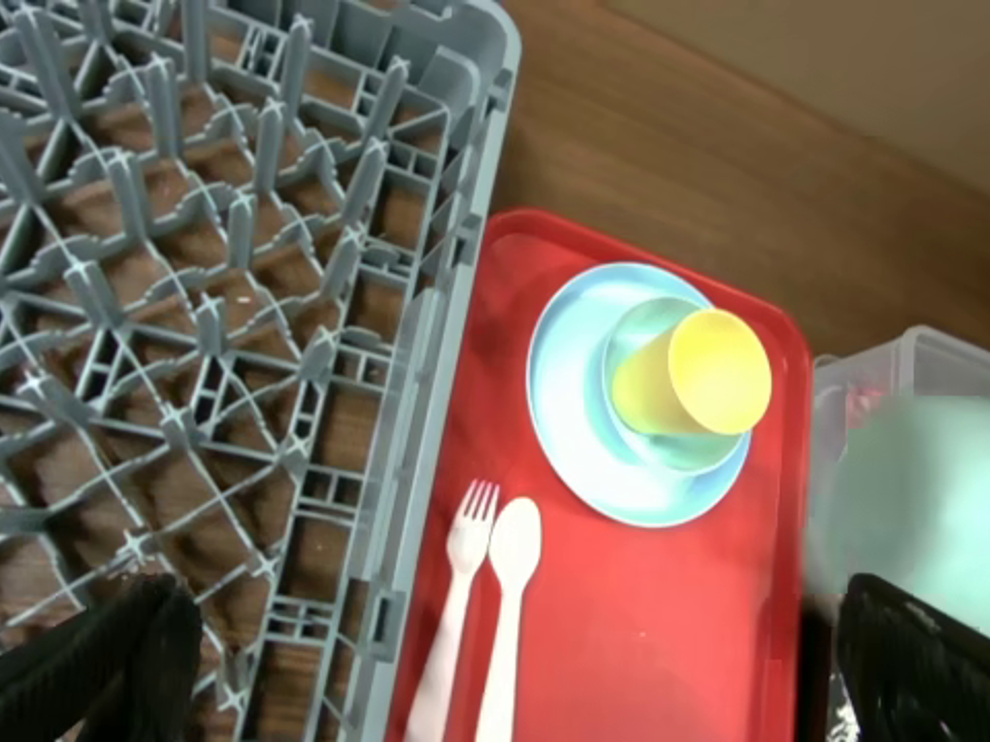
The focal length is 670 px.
The in-plane displacement between the gripper axis and the red tray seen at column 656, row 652 amounts to 9.1 centimetres to the right and 29.0 centimetres down.
Laterally, the yellow cup lies away from the gripper tips by 9.8 centimetres to the right.
Measured from the fingertips, the light blue plate seen at column 644, row 495 is 37.4 centimetres away.
